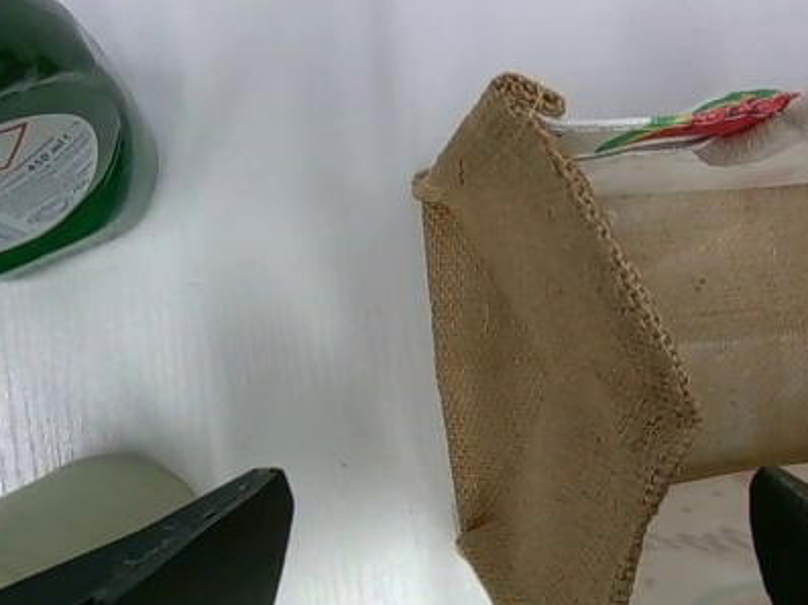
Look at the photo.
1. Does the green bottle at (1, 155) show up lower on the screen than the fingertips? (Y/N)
N
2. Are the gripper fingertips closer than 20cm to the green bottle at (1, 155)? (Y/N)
Y
